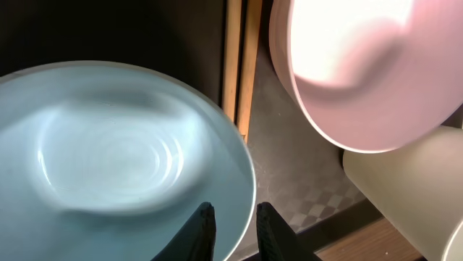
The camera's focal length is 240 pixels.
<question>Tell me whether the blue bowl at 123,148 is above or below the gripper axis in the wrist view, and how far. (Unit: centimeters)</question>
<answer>0.7 cm up.</answer>
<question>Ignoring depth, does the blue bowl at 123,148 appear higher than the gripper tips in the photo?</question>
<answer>Yes.</answer>
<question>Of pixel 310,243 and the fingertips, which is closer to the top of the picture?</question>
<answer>The fingertips.</answer>
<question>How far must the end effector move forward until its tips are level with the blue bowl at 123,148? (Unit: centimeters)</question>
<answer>Approximately 4.1 cm.</answer>
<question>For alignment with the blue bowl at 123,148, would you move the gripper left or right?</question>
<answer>Left.</answer>
